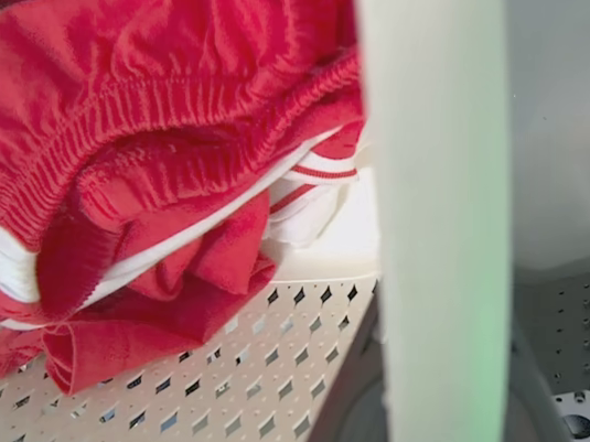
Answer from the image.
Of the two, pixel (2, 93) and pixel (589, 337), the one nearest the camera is pixel (2, 93).
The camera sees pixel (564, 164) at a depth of 40.9 cm.
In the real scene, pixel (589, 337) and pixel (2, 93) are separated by 37.8 cm, point to point.
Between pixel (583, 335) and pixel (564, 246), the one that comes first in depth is pixel (583, 335).
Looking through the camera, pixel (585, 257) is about 43.6 cm away.
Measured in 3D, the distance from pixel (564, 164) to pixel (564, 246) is 7.7 cm.
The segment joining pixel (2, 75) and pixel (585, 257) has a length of 42.5 cm.
